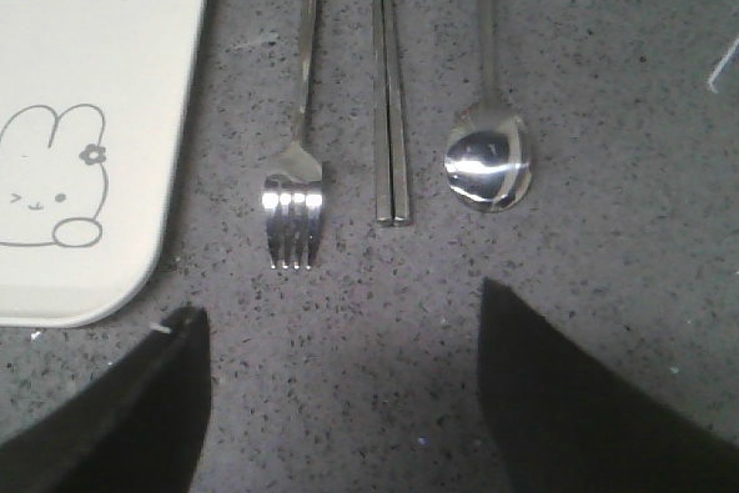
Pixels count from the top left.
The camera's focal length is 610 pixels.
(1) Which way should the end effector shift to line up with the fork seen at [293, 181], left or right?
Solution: Left, I think.
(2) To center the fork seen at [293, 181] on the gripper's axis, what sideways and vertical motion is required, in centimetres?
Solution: It's 2.2 cm to the left and 2.3 cm down.
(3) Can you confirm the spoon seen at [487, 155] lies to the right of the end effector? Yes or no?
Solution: yes
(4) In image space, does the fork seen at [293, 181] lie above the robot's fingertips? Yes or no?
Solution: Yes.
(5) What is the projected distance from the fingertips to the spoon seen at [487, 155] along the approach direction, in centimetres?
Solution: Around 15.7 cm to go.
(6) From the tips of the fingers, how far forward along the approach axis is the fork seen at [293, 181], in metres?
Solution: Roughly 0.150 m.
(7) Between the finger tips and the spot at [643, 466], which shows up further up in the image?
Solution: In the image, the finger tips appear further up.
